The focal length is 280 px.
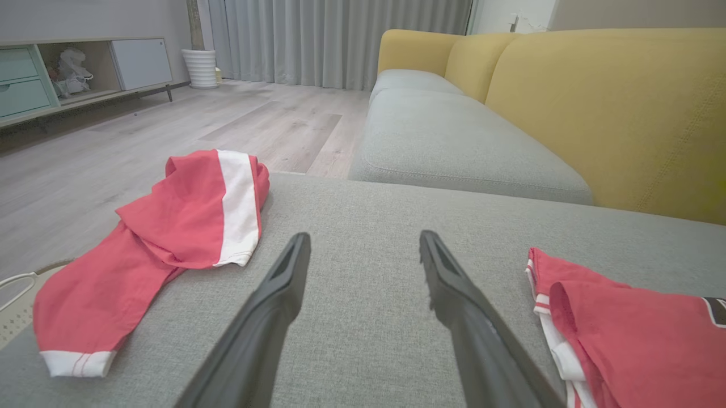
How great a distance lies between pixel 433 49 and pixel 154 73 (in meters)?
2.306

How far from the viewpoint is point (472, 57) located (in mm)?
1743

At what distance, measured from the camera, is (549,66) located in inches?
36.22

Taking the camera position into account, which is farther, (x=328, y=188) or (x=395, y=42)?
(x=395, y=42)

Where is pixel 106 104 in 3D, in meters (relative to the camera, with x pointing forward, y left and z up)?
(2.156, 2.097, 0.911)

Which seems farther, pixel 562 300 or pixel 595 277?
pixel 595 277

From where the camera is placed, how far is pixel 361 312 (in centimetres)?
22.9

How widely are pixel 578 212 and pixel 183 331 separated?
51.2 cm

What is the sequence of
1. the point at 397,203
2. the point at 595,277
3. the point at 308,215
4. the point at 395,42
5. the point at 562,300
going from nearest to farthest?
1. the point at 562,300
2. the point at 595,277
3. the point at 308,215
4. the point at 397,203
5. the point at 395,42

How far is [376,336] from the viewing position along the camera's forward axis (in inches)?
8.35

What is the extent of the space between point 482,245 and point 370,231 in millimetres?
127

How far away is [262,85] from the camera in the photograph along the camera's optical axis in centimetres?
336.4

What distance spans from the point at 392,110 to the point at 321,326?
0.924m

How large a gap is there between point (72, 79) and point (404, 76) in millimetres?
2197

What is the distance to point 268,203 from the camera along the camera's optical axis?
14.65 inches

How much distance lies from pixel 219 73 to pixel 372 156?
10.937ft

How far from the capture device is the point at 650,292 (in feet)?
0.678

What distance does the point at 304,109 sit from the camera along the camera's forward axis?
2422mm

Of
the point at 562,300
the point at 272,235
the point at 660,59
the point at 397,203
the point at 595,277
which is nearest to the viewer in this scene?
the point at 562,300

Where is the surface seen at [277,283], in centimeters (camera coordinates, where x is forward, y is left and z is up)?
(7.9, 2.5, -1.9)

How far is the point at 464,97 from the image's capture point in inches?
53.95

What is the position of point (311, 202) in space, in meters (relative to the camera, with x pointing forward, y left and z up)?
(0.380, 0.072, 0.019)

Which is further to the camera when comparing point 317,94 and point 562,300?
point 317,94
